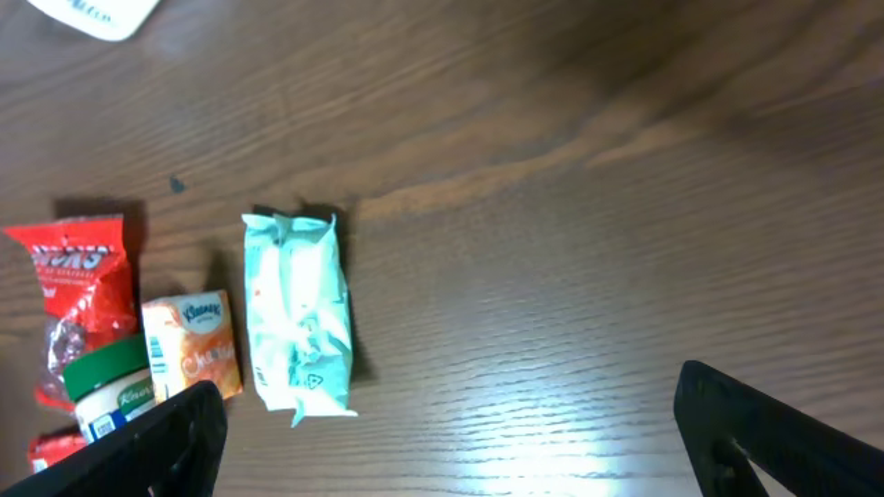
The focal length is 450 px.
How long is the pale green packet located at (296,285) at its longest point?

4.8 inches

Compute the norm of the vector from the pale green packet located at (296,285) to the red bag located at (75,246).

8.3 inches

Jaw opening for the pale green packet located at (296,285)?

2.6 inches

Of the two, the red bag located at (75,246) and the pale green packet located at (296,285), which is closest to the camera?

The pale green packet

